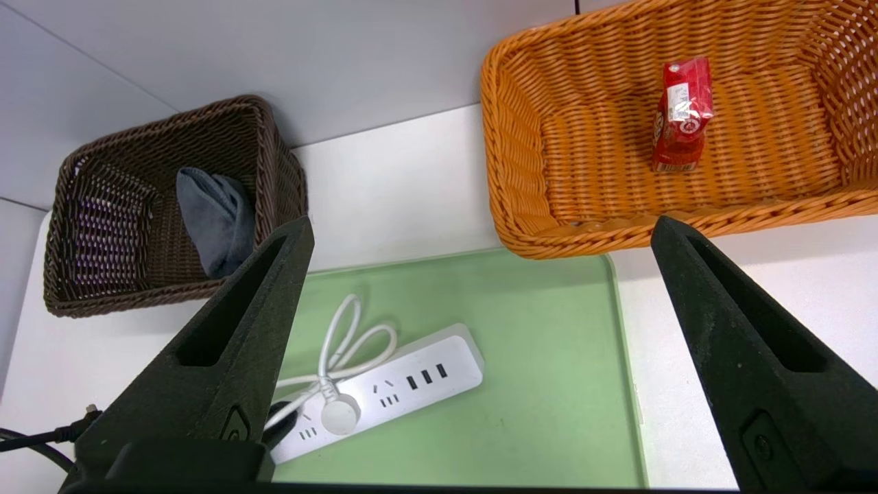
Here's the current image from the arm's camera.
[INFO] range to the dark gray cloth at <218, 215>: 0.474 metres
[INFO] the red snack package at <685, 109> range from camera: 0.299 metres
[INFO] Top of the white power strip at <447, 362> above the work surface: 0.043 metres
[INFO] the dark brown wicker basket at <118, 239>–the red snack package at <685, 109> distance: 0.621 metres
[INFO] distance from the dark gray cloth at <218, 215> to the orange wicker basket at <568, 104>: 0.378 metres
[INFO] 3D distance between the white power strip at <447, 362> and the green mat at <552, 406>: 0.095 metres
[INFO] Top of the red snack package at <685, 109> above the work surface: 0.109 metres
